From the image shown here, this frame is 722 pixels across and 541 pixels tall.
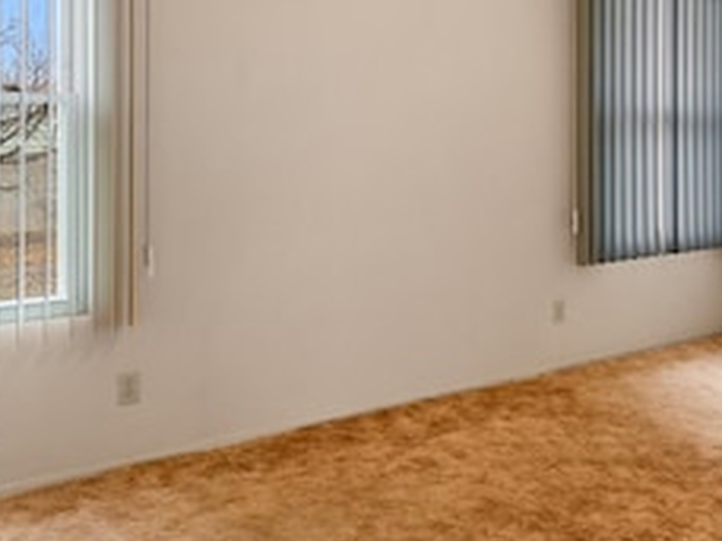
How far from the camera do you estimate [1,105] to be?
12.0 feet

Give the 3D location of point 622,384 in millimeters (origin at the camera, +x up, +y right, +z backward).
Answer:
(-562, 1265, -4647)

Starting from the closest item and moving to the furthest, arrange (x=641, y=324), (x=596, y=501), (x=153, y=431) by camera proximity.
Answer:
(x=596, y=501) → (x=153, y=431) → (x=641, y=324)

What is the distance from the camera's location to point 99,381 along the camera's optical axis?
3995 mm

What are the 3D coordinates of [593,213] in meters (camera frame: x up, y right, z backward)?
(0.28, 1.19, -4.84)

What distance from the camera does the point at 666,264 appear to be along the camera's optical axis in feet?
17.2

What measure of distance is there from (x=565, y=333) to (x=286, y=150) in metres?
1.76

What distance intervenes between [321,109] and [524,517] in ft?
6.29

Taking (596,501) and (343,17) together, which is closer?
(596,501)

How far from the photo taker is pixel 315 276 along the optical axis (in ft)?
14.2

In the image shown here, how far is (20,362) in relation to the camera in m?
3.86

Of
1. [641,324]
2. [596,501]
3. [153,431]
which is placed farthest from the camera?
[641,324]

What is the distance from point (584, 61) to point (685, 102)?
0.75 m

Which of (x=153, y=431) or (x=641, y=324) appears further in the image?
(x=641, y=324)

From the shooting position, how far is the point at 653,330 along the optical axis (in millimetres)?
5243

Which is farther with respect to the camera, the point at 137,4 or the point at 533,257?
the point at 533,257

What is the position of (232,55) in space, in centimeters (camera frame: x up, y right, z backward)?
(88, -50, -403)

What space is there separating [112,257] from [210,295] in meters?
0.42

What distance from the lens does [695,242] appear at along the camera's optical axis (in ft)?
17.0

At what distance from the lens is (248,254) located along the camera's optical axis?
4184 mm

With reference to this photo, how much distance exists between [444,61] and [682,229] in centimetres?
172

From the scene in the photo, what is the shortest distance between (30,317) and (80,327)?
170 mm

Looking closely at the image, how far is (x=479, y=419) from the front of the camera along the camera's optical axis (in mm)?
4289
